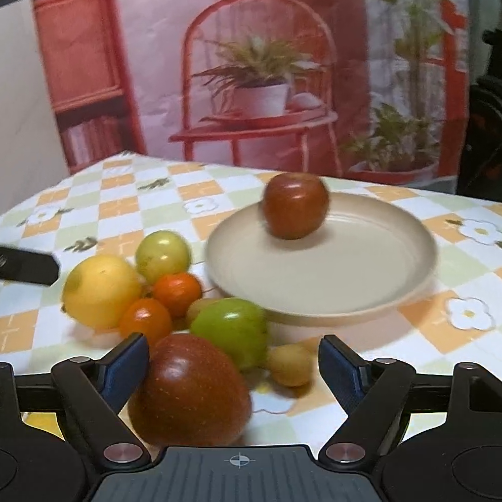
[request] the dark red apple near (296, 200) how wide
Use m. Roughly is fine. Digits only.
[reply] 0.06
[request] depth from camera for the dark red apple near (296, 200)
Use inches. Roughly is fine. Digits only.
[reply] 13
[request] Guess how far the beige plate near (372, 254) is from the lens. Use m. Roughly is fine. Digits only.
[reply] 0.31
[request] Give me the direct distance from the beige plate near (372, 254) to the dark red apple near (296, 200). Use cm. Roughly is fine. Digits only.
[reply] 8
